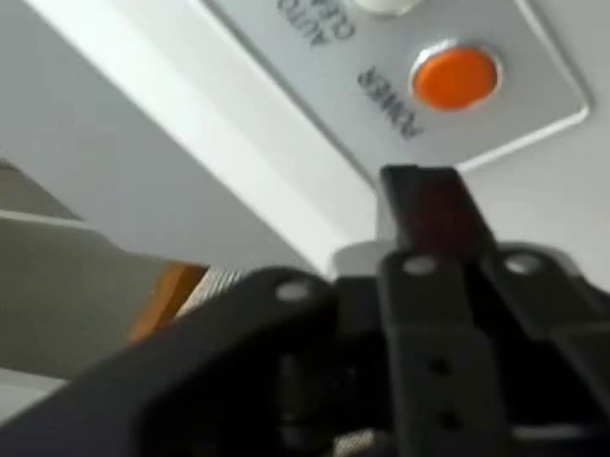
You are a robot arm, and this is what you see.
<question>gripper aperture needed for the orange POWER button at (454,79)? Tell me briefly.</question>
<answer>The estimated width of the orange POWER button at (454,79) is 0.6 inches.</answer>
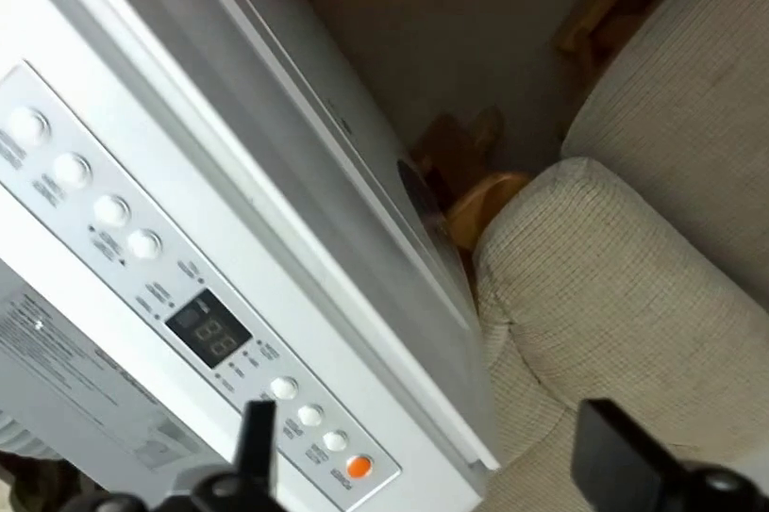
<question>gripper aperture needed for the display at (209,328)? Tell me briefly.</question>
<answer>The estimated width of the display at (209,328) is 1.5 inches.</answer>
